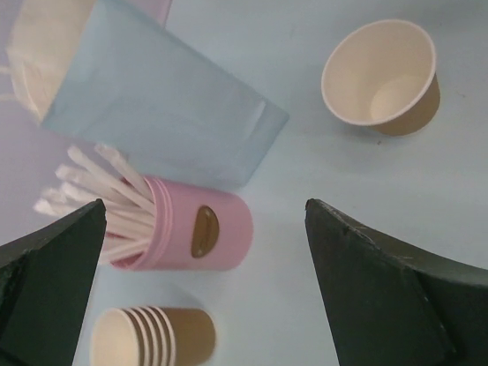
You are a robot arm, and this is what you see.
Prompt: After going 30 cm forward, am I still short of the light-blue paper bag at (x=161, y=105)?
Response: No.

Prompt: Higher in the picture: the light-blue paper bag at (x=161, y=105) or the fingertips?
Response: The light-blue paper bag at (x=161, y=105).

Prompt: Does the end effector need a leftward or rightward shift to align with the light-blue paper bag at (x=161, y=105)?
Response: left

